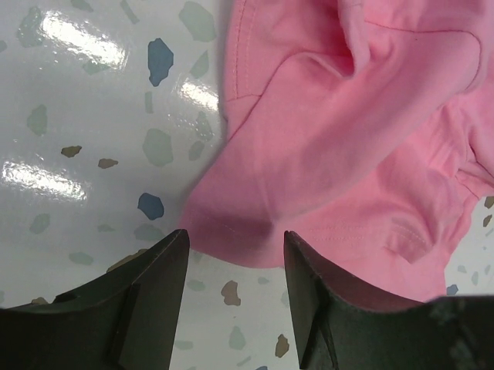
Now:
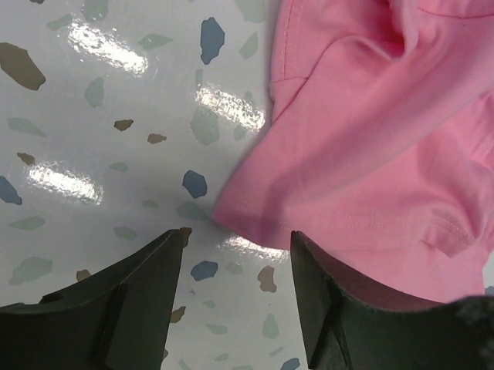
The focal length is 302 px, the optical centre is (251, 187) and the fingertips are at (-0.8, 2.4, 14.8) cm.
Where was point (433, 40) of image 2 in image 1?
[387, 54]
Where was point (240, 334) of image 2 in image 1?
[206, 347]
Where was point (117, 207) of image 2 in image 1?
[70, 234]
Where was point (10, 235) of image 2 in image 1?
out of view
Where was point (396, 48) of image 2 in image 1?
[350, 64]
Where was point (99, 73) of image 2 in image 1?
[41, 101]
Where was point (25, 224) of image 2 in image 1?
out of view
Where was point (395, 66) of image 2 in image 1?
[350, 81]
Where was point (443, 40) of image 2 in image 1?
[397, 53]
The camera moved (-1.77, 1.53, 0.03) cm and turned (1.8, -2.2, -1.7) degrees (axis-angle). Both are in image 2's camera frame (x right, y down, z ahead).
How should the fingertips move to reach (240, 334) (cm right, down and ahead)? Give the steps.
In image 1: (206, 347)
Lens distortion: small
Without the rotation = (206, 347) rotated by (-1.8, 2.2, 1.7) degrees = (212, 357)
Shift in x = 212 - 240 = -28 px
Pixels from centre = 212 - 251 = -39 px
Depth = (focal length * move right - pixels from centre * move ahead) / shift = (302 * (-1.77) - (-39) * 0.03) / (-28) = (-534.54 - (-1.17)) / (-28) = -533.37 / (-28) = 19.0 cm
Right of the camera = (x - centre x) * depth / focal length = (240 - 251) * 19.0 / 302 = -0.7 cm
Down from the camera = (y - centre y) * depth / focal length = (334 - 187) * 19.0 / 302 = 9.2 cm
Offset = (right, down, depth) - fingertips = (-0.7, 9.2, 19.0) - (-0.8, 2.4, 14.8) = (0.1, 6.8, 4.2) cm
Would closing now pinch that exact spot? no
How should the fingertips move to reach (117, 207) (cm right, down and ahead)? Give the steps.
In image 1: (70, 234)
Lens distortion: small
Without the rotation = (70, 234) rotated by (-1.8, 2.2, 1.7) degrees = (83, 237)
Shift in x = 83 - 117 = -34 px
Pixels from centre = 83 - 251 = -168 px
Depth = (focal length * move right - pixels from centre * move ahead) / shift = (302 * (-1.77) - (-168) * 0.03) / (-34) = (-534.54 - (-5.04)) / (-34) = -529.5 / (-34) = 15.6 cm
Right of the camera = (x - centre x) * depth / focal length = (117 - 251) * 15.6 / 302 = -6.9 cm
Down from the camera = (y - centre y) * depth / focal length = (207 - 187) * 15.6 / 302 = 1.0 cm
Offset = (right, down, depth) - fingertips = (-6.9, 1.0, 15.6) - (-0.8, 2.4, 14.8) = (-6.1, -1.4, 0.8) cm
Would closing now pinch that exact spot? no
